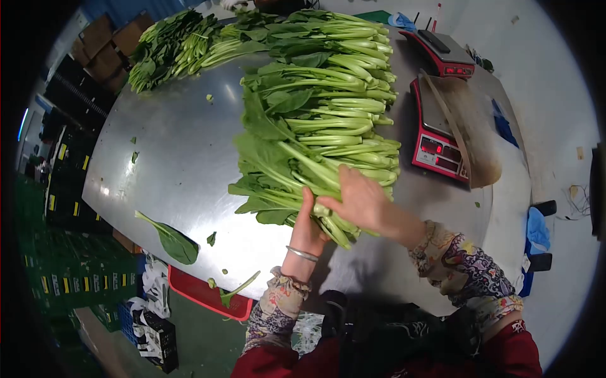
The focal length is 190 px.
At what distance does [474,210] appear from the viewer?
18.39 inches

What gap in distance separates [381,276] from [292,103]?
1.590 feet

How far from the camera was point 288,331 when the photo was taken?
0.946 feet

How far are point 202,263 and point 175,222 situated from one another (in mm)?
153

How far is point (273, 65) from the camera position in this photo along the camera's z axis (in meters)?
0.375

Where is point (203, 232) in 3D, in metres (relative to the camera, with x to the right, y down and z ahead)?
(-0.294, 0.112, 0.474)

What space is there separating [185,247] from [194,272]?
0.075 m

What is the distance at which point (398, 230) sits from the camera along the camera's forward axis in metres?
0.252

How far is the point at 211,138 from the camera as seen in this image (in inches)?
21.50

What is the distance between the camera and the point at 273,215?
1.465 feet

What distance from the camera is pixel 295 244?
0.307 m

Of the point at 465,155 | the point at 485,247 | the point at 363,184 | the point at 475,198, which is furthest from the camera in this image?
the point at 475,198

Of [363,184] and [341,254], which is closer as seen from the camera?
[363,184]

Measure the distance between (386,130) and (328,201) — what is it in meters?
0.371

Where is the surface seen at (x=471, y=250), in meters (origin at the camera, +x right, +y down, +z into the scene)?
(0.227, 0.082, 0.189)

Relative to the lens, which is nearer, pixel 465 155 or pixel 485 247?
pixel 465 155

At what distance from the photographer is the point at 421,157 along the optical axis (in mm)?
459

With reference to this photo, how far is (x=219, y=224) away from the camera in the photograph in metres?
0.478

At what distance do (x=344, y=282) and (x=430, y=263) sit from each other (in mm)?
270

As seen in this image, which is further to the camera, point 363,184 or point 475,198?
point 475,198

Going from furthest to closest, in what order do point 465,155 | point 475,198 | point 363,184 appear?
point 475,198 > point 465,155 > point 363,184

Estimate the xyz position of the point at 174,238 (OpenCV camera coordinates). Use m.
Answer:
(-0.406, 0.140, 0.468)

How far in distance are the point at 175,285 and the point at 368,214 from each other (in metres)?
1.226
